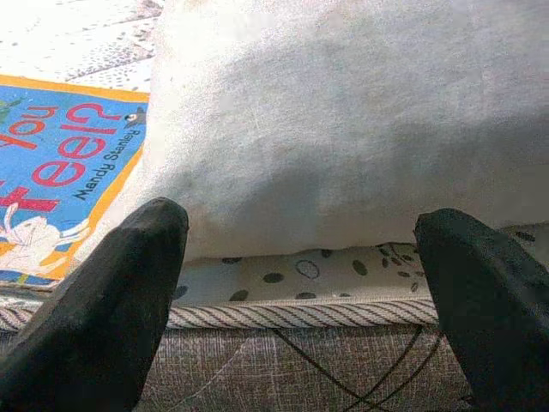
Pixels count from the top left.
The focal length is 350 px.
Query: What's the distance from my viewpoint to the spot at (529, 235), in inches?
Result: 6.9in.
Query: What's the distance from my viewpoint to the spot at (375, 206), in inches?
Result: 4.6in.
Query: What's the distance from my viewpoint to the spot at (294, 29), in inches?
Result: 4.0in.
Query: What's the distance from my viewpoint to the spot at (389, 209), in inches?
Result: 4.6in.
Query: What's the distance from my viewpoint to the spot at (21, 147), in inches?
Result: 8.3in.
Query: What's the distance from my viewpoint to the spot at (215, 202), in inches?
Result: 4.4in.
